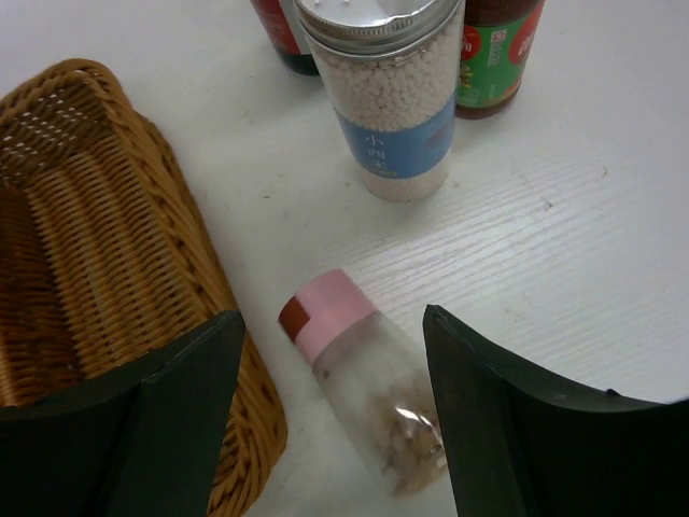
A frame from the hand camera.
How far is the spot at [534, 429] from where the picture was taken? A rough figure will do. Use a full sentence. The camera sees the spot at [534, 429] at a depth of 6 cm.
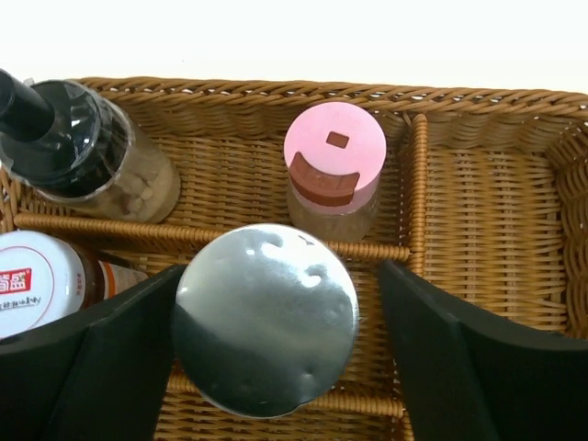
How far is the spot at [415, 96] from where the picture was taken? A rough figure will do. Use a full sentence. The camera sees the spot at [415, 96] at a depth of 23 cm.
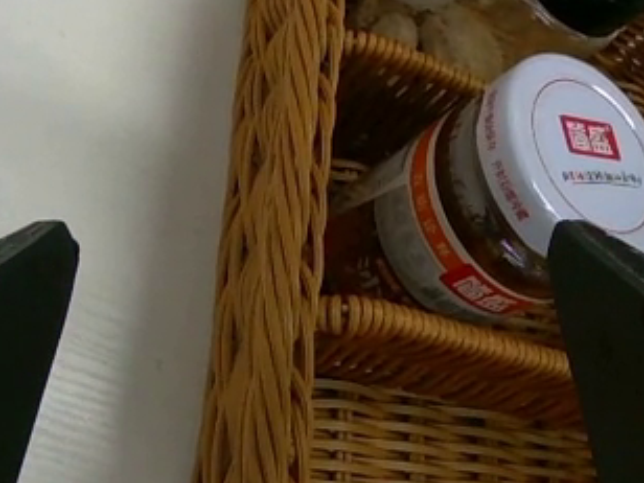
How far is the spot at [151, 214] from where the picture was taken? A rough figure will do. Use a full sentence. The camera sees the spot at [151, 214] at a depth of 26 cm.
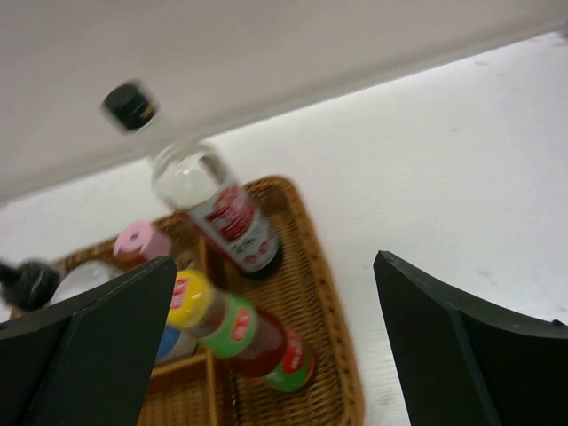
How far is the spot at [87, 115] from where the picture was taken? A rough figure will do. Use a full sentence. The camera sees the spot at [87, 115] at a depth of 61 cm.
